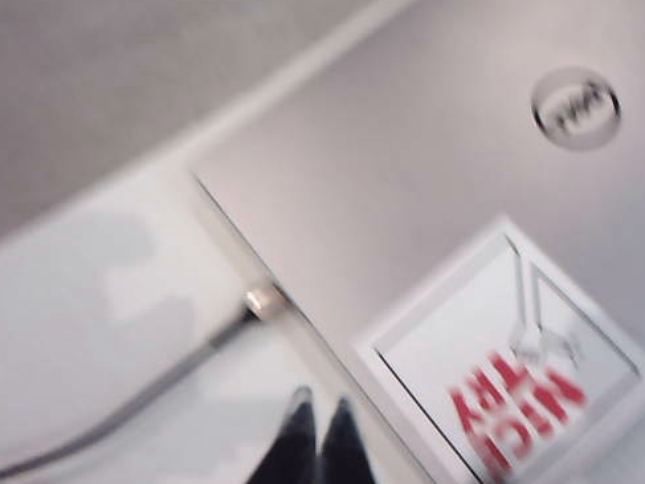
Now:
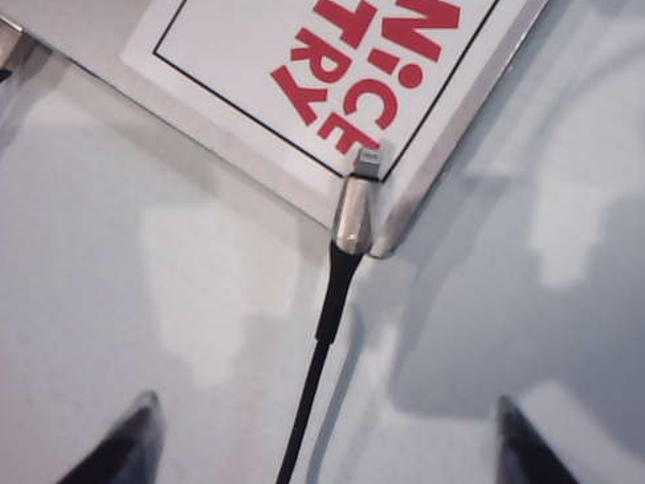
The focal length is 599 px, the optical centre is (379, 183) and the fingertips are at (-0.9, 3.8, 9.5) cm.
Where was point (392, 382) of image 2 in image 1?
out of view
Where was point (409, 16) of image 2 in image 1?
[551, 386]
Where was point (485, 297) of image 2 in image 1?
out of view
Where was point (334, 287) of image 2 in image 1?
out of view
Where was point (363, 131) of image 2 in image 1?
[503, 455]
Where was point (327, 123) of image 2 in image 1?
[480, 440]
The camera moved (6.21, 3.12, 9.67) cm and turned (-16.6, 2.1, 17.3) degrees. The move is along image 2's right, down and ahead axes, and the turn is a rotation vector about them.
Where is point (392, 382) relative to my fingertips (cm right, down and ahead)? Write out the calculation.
Same point in image 1: out of view, so can't triangulate
Estimated depth ≈ 17.2 cm
Right of the camera = (x - centre x) * depth / focal length = (392 - 379) * 17.2 / 599 = 0.4 cm
Down from the camera = (y - centre y) * depth / focal length = (382 - 183) * 17.2 / 599 = 5.7 cm
From the fingertips = (right, down, depth) - fingertips = (0.4, 5.7, 17.2) - (-0.9, 3.8, 9.5) = (1.3, 1.9, 7.7) cm
Between the fingers? no
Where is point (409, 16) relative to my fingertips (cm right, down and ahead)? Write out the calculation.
Same point in image 1: (551, 386)
Lens distortion: small
With the camera's turn undone = (551, 386) rotated by (16.6, -2.1, -17.3) degrees = (546, 154)
Shift in y = 154 - 16 = 138 px
Pixels from centre = 154 - 183 = -29 px
Depth = (focal length * move down - pixels from centre * move ahead) / shift = (599 * 3.12 - (-29) * 9.67) / 138 = (1868.88 - (-280.43)) / 138 = 2149.31 / 138 = 15.6 cm
Right of the camera = (x - centre x) * depth / focal length = (409 - 379) * 15.6 / 599 = 0.8 cm
Down from the camera = (y - centre y) * depth / focal length = (16 - 183) * 15.6 / 599 = -4.3 cm
From the fingertips = (right, down, depth) - fingertips = (0.8, -4.3, 15.6) - (-0.9, 3.8, 9.5) = (1.7, -8.1, 6.1) cm
Between the fingers? no
